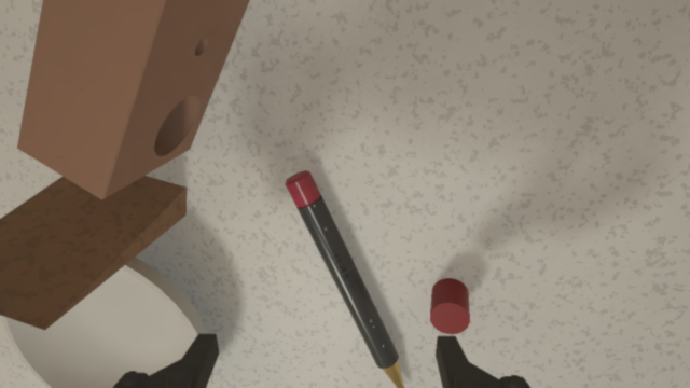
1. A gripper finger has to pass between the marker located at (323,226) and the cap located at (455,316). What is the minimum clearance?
2.5 centimetres.
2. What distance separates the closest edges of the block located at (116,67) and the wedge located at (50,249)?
1.9 centimetres.
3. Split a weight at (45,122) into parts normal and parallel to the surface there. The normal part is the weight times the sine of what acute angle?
90 deg.
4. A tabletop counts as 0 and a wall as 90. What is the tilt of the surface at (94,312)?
1 deg.
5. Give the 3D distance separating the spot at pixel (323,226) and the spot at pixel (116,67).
9.1 centimetres.
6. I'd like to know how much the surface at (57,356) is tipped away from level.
56 deg.
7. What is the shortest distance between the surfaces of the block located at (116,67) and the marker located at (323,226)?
4.3 centimetres.
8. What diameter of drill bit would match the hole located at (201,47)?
0.7 centimetres.
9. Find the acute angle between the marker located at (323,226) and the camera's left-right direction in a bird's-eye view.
66 deg.
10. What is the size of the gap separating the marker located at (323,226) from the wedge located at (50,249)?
5.0 centimetres.
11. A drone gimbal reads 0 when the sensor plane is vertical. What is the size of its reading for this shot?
63 deg.
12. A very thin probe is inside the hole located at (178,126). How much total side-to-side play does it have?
2.6 centimetres.
